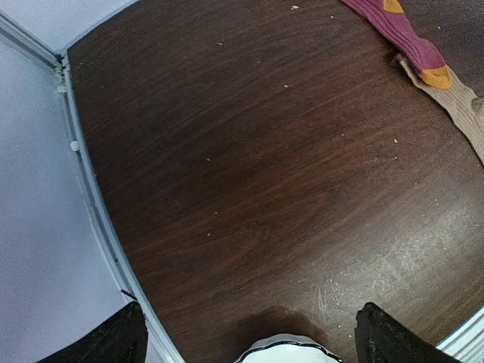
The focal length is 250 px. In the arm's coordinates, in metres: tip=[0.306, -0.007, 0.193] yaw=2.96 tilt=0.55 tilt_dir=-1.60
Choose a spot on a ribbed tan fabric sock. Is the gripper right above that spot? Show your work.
Ribbed tan fabric sock: pixel (459, 100)
Where the gripper would land: (266, 256)
Gap right in the image ≈ 0.292 m
Gap up in the image ≈ 0.206 m
Image right, in the arm's axes = (cos(yaw), sin(yaw)) = (cos(2.96), sin(2.96)) = (-0.984, 0.181)
Image up, in the arm's axes = (-sin(yaw), cos(yaw)) = (-0.181, -0.984)
Move = gap right × image right + gap up × image up = 0.292 × (-0.984, 0.181) + 0.206 × (-0.181, -0.984) = (-0.325, -0.150) m
Goal = tip + move = (0.306, -0.007) + (-0.325, -0.150) = (-0.019, -0.157) m
Length of the move = √((-0.325)² + (-0.150)²) = 0.358 m
Lined up (within 0.02 m)? 0.358 ≥ 0.02, so no
